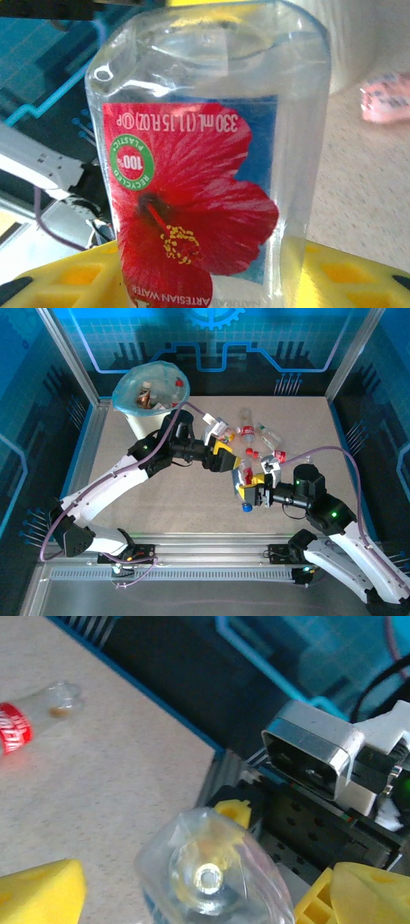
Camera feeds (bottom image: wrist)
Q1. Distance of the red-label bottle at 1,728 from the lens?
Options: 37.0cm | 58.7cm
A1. 37.0cm

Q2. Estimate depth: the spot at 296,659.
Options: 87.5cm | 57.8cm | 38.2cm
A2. 57.8cm

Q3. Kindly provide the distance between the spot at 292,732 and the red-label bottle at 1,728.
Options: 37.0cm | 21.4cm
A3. 37.0cm

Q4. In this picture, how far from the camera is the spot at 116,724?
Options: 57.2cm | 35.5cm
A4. 57.2cm

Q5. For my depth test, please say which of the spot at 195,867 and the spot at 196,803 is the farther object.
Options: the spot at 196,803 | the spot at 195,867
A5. the spot at 196,803

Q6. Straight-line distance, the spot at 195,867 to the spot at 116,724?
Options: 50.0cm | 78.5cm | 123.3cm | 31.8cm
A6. 50.0cm

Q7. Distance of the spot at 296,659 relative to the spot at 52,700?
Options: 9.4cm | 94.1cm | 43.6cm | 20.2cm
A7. 43.6cm

